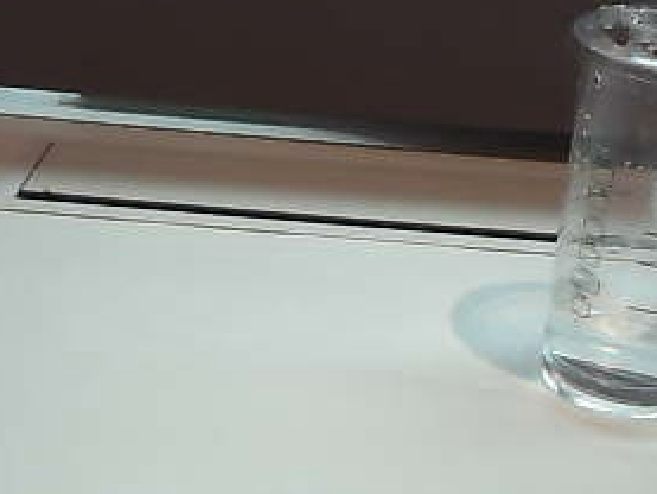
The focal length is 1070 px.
farther from camera: the spot at (x=311, y=24) than the spot at (x=461, y=400)?
yes
Please tell me the depth of the spot at (x=333, y=217) as seen from the camera.
Along the camera's viewing axis, the spot at (x=333, y=217) is 62.3 cm out.
Tell me by how much the spot at (x=84, y=119) is farther from the camera than the spot at (x=475, y=421).
The distance from the camera to the spot at (x=84, y=119) exceeds that to the spot at (x=475, y=421) by 30.8 cm.
distance camera the spot at (x=202, y=438)
The scene depth at the spot at (x=202, y=438) is 40.8 cm.
What's the range from the camera to the spot at (x=537, y=488)?
From where the picture was taken, the spot at (x=537, y=488) is about 39.6 cm away.
